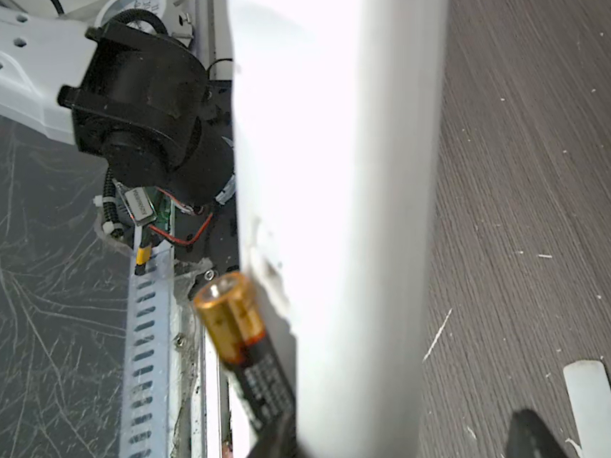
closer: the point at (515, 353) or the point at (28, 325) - the point at (515, 353)
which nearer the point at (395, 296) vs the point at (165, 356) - the point at (395, 296)
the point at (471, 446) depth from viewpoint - 303 mm
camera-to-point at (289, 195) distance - 76 mm
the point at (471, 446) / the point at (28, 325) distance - 384 mm
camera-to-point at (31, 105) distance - 329 mm
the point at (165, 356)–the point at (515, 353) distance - 263 mm
